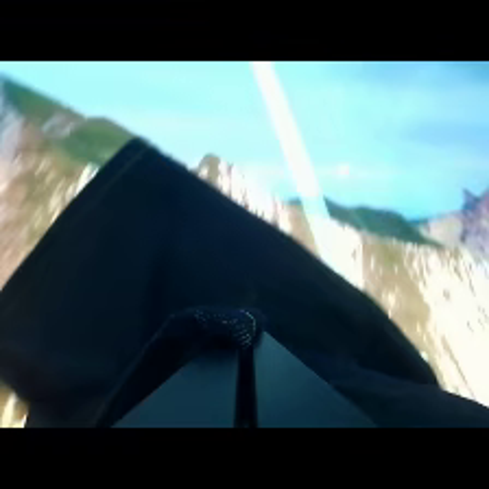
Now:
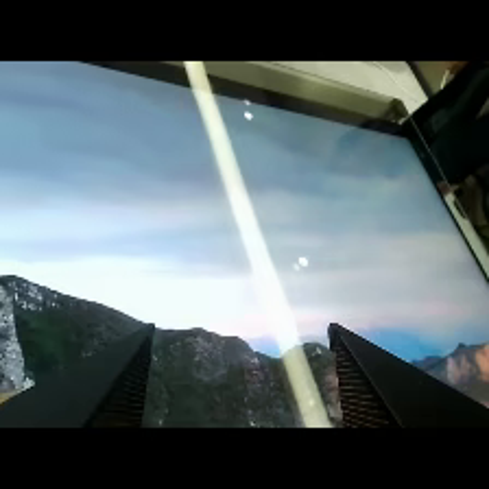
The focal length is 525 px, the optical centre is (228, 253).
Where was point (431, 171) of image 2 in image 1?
out of view
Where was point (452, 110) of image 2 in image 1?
out of view
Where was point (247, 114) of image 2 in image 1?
out of view
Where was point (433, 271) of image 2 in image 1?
out of view
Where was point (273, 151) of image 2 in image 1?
out of view
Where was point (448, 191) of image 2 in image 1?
out of view
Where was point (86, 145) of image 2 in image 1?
out of view
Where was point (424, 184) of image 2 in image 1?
out of view
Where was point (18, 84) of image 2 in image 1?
out of view
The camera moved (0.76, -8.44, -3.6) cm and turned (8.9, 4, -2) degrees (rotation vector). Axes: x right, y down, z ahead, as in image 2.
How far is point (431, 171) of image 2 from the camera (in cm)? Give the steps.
Match in image 1: out of view, so can't triangulate
Estimated depth ≈ 110.2 cm
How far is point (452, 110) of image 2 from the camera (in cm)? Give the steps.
Match in image 1: out of view, so can't triangulate
Estimated depth ≈ 117.0 cm
